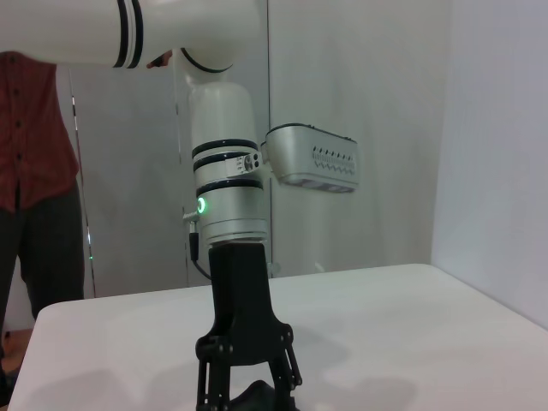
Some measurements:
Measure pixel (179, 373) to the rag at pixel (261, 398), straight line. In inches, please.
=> 4.2 in
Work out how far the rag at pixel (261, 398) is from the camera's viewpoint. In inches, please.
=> 17.7 in
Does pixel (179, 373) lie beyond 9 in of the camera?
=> yes
